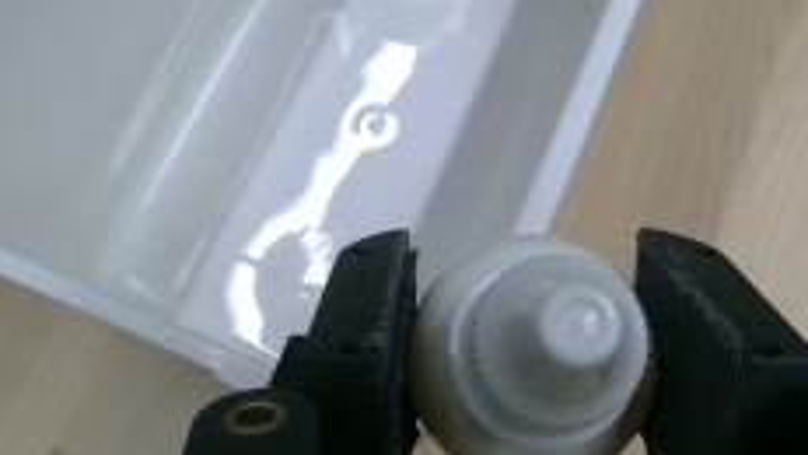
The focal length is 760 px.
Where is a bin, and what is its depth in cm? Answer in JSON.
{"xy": [68, 47], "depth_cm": 26.0}
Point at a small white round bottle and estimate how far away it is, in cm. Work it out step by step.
Pixel: (533, 383)
Endpoints: (414, 362), (652, 362)
Apparent span = 652 - 414 = 238 px
Actual span ≈ 2.8 cm
Depth = focal length · actual span / apparent span = 760 · 2.8 / 238 = 8.9 cm
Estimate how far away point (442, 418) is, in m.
0.089
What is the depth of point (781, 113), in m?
0.328
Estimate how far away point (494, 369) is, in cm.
8.4
